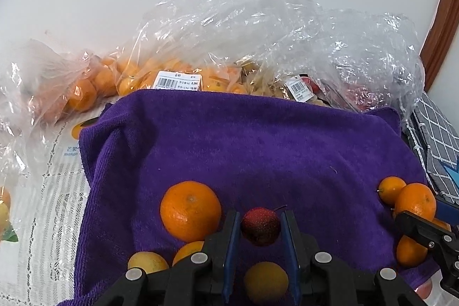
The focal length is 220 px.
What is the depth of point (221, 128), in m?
0.22
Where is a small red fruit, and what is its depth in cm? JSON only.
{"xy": [260, 226], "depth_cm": 11.3}
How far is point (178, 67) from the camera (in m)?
0.23
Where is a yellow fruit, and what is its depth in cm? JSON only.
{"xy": [266, 281], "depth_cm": 10.7}
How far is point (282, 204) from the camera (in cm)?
17.5
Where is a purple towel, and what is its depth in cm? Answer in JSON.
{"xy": [270, 153], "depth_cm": 21.5}
